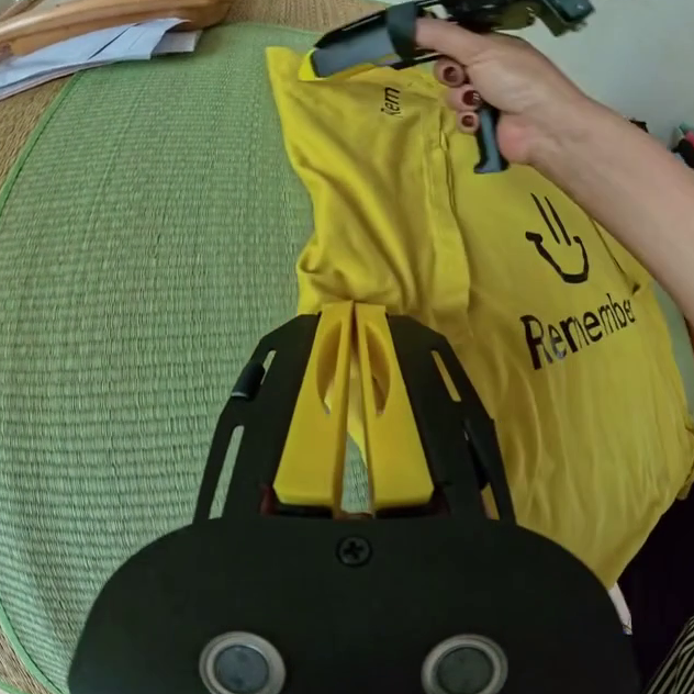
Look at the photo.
the surface at x=421, y=418 vs the surface at x=511, y=405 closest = the surface at x=421, y=418
nearer to lens (the surface at x=90, y=268 / the surface at x=521, y=213) = the surface at x=90, y=268
farther from viewpoint the surface at x=256, y=309 vs the surface at x=570, y=429 = the surface at x=570, y=429
the surface at x=404, y=406 depth estimate = 82 mm
Euclidean distance the surface at x=511, y=405 to the surface at x=570, y=429 = 68 mm
